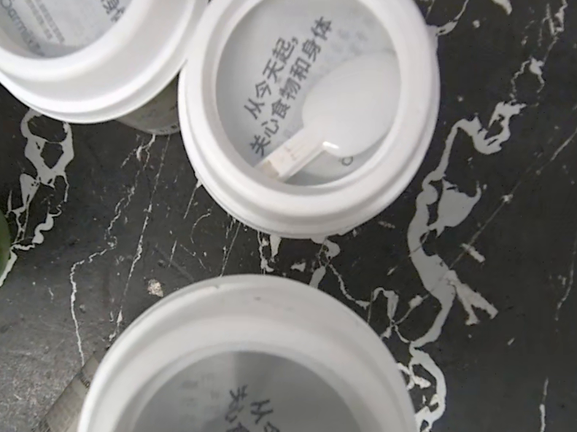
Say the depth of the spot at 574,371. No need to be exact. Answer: About 21 cm
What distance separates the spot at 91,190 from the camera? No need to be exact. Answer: About 21 cm
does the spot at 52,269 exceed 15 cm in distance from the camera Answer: Yes
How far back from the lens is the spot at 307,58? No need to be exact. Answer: About 14 cm
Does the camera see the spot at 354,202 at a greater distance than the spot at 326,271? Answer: No
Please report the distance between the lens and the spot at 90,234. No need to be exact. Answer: About 21 cm
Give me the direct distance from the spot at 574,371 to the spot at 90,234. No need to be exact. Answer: About 21 cm
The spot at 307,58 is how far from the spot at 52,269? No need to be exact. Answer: About 14 cm
